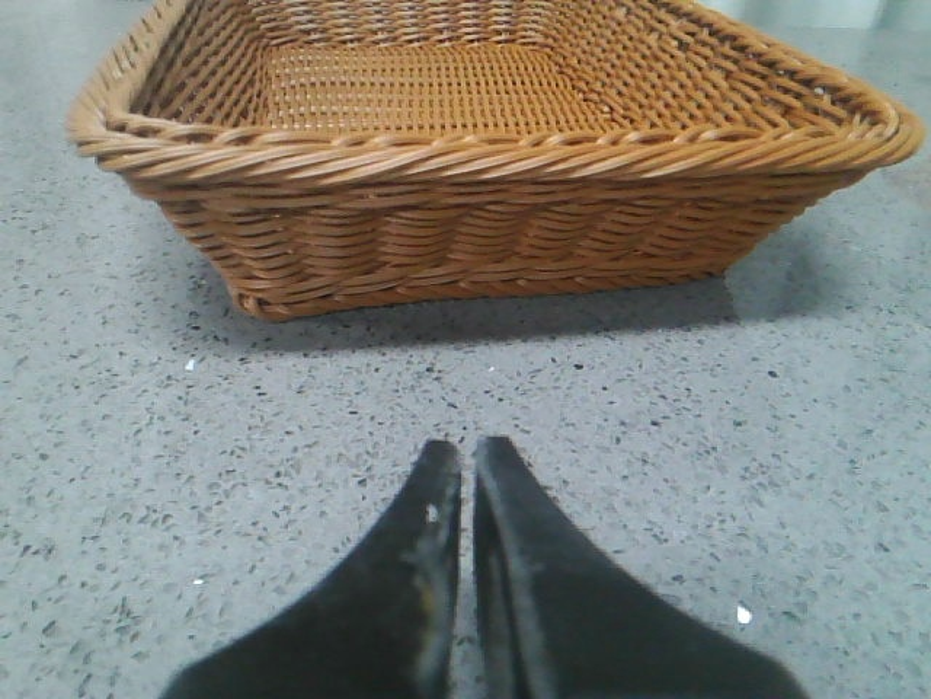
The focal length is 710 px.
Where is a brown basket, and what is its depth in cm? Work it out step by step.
Location: (482, 162)
Endpoints: (96, 160), (902, 160)
Size in the image = 902 - 96 = 806 px
Physical size ~ 20.7 cm
Distance from the camera = focal length * physical size / size in the image = 710 * 20.7 / 806 = 18.2 cm
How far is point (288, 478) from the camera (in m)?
0.171
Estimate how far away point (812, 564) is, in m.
0.160
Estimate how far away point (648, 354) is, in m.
0.220
